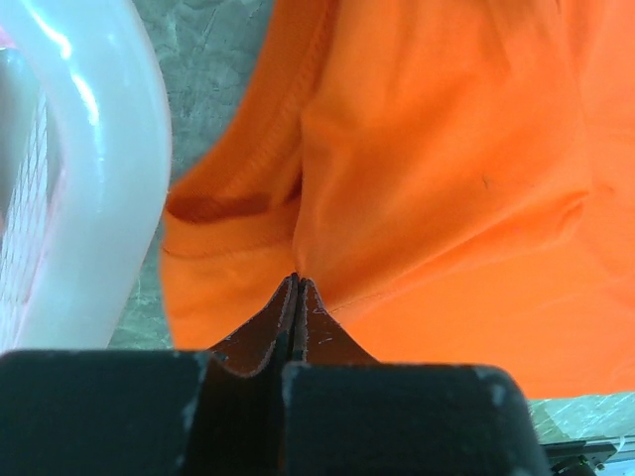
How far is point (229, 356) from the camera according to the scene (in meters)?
0.07

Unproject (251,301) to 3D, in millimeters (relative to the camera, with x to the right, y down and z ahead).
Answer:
(-30, 29, 183)

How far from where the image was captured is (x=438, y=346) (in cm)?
27.7

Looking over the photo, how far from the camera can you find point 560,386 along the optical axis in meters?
0.37

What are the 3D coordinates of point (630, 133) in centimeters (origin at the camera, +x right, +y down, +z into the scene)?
(16.6, -5.7, 20.3)

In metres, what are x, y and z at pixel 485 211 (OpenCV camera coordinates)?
(0.080, -0.014, 0.183)

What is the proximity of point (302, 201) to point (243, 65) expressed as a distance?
2.26 inches

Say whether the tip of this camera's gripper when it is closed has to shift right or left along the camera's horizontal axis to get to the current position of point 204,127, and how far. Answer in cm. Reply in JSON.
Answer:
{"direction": "left", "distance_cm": 3.9}

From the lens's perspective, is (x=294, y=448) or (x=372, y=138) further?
(x=372, y=138)

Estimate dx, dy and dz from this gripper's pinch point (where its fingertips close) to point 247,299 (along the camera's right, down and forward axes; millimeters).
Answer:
(-26, 10, 33)

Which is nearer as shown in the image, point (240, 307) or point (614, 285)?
point (240, 307)

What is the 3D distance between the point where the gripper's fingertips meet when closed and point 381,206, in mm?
50

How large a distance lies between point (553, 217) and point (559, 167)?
1.59 inches

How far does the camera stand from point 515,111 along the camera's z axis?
168 millimetres

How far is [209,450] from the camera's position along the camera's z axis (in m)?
0.04

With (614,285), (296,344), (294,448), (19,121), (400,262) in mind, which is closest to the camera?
(294,448)

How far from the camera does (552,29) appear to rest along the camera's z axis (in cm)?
15.3

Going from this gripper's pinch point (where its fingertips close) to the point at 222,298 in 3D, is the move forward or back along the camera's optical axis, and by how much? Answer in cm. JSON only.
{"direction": "forward", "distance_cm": 3.3}

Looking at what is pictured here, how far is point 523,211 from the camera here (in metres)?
0.20

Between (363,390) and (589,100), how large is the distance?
21.2cm

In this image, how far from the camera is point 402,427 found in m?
0.03

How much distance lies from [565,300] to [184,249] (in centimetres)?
26.7

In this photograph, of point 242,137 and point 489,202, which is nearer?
point 242,137

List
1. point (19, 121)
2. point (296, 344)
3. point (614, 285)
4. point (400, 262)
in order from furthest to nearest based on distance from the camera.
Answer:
point (614, 285) → point (400, 262) → point (19, 121) → point (296, 344)

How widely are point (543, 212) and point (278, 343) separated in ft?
0.61

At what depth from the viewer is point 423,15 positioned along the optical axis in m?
0.14

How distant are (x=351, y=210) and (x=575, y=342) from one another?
0.28 metres
